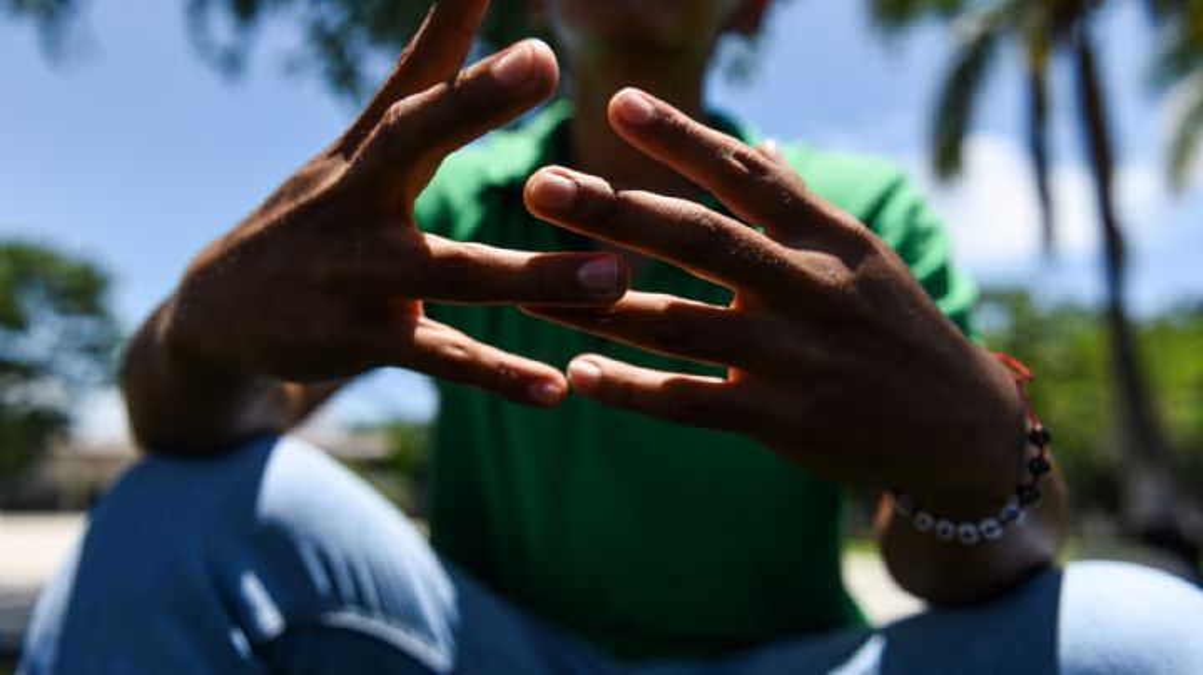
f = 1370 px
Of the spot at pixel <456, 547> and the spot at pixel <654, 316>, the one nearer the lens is the spot at pixel <654, 316>.
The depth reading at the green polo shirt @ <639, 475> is 1095 millimeters.
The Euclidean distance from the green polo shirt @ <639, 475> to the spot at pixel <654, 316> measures 378 millimeters.
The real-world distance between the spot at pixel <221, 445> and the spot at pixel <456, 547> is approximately 311 millimeters.
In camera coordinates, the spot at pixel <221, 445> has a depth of 936 millimeters.
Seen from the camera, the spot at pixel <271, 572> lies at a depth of 905 millimeters.
